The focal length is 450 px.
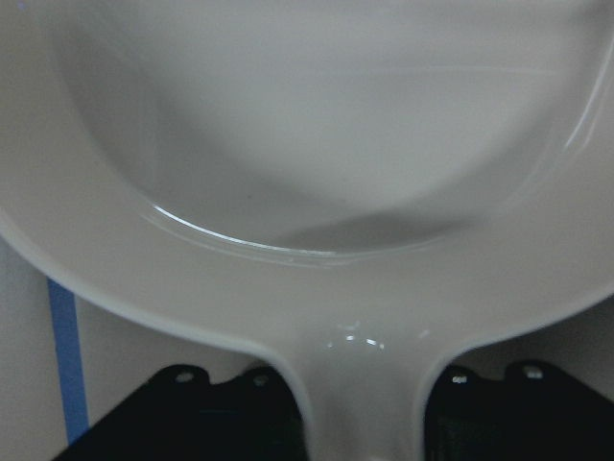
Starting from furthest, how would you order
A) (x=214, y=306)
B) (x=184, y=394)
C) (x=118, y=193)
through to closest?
(x=118, y=193)
(x=214, y=306)
(x=184, y=394)

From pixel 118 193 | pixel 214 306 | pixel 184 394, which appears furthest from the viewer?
pixel 118 193

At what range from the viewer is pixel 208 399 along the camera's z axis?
95 millimetres

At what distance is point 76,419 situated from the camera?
0.602 feet

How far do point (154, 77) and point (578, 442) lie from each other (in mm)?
160

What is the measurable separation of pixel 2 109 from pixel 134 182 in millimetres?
45

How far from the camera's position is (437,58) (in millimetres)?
162

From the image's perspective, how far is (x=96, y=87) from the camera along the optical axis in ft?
0.51

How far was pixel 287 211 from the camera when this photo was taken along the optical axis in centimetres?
16.9

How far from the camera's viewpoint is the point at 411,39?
16.0 centimetres

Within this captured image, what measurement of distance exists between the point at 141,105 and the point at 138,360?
9.9cm

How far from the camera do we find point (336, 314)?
139mm

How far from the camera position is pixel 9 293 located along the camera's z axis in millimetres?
174

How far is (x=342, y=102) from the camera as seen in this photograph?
16.3 centimetres

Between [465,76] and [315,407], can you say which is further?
[465,76]

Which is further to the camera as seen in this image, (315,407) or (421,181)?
(421,181)

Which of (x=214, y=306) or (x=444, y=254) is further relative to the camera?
(x=444, y=254)

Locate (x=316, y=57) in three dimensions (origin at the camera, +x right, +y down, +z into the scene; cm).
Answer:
(0.1, -6.1, 16.0)

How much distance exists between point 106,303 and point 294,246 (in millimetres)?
70

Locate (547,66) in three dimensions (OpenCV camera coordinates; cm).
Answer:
(8.5, -5.9, 16.4)

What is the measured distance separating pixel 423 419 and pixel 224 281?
0.249 ft

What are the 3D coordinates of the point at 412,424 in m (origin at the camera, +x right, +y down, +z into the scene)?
(0.023, 0.046, 0.105)

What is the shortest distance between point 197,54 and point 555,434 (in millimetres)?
153
